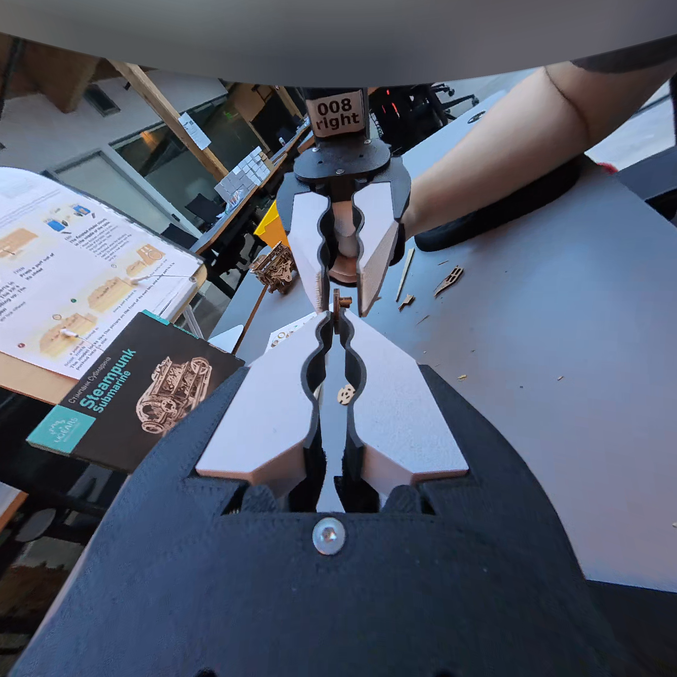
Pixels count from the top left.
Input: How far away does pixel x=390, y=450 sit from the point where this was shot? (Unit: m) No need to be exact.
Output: 0.07 meters
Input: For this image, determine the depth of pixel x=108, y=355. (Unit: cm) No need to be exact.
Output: 36 centimeters
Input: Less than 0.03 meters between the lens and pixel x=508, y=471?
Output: No
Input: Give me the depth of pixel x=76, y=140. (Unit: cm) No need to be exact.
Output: 404 centimeters
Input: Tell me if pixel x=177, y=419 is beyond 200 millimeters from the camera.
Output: Yes
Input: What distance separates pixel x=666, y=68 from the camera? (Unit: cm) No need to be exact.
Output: 23 centimeters
